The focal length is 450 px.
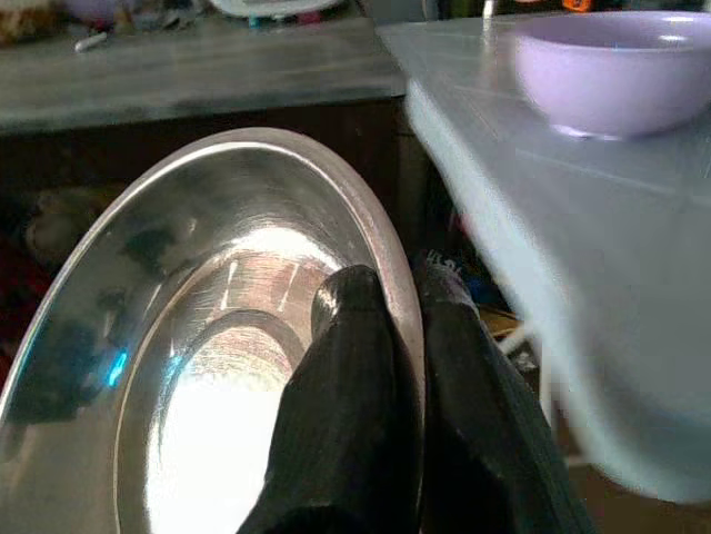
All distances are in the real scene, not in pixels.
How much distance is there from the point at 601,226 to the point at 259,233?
16.5 cm

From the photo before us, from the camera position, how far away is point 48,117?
503 millimetres

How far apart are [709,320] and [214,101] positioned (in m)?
0.472

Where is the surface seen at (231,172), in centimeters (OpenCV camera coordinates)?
(-3.9, -2.8, 14.3)

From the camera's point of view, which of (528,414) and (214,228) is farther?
(214,228)

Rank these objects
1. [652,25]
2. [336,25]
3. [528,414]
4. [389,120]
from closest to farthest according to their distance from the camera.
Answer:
[528,414], [652,25], [389,120], [336,25]

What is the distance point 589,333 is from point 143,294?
17.0 centimetres

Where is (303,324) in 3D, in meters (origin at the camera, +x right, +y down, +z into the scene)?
(-0.015, 0.019, 0.135)

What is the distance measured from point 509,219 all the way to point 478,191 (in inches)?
1.75

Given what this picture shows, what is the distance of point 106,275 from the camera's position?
0.572ft

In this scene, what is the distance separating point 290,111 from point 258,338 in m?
0.365

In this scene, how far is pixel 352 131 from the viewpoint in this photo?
1.597ft

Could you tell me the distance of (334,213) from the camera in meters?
0.113

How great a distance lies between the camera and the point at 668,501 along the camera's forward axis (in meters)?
0.134

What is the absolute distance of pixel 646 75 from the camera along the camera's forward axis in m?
0.229

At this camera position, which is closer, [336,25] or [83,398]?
[83,398]

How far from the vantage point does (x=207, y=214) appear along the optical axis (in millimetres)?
161

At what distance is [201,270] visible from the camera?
0.569ft

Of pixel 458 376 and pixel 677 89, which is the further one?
pixel 677 89

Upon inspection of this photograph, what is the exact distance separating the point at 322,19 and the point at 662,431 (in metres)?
0.867

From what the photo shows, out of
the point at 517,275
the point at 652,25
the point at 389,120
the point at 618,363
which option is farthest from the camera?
the point at 389,120

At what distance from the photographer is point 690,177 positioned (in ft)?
0.809

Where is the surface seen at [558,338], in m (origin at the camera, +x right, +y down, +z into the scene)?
(0.079, 0.031, 0.174)
